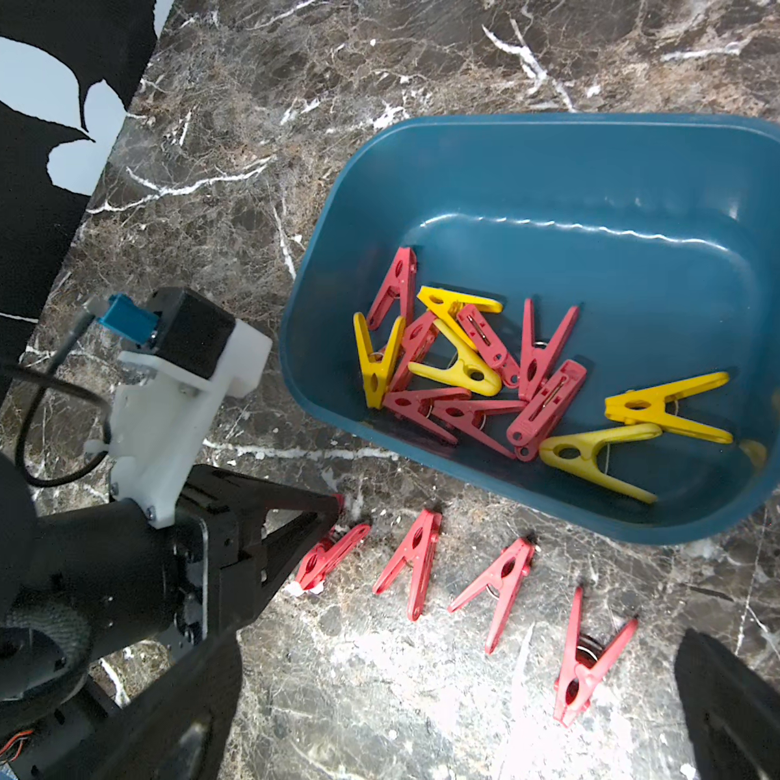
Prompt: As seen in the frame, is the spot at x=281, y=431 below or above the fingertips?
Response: above

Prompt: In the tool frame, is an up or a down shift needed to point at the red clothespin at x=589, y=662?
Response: down

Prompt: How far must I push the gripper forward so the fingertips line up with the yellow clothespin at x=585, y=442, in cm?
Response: 12.5

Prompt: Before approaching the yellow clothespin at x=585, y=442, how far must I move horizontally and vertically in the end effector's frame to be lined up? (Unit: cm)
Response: right by 6.3 / down by 2.7

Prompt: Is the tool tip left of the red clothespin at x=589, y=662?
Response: yes

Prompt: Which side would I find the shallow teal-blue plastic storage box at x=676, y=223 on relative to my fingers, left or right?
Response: right

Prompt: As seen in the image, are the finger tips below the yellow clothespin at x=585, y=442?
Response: yes

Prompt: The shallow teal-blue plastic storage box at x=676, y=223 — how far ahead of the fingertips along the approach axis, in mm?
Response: 184

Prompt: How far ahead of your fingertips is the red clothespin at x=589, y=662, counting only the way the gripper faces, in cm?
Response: 7.2

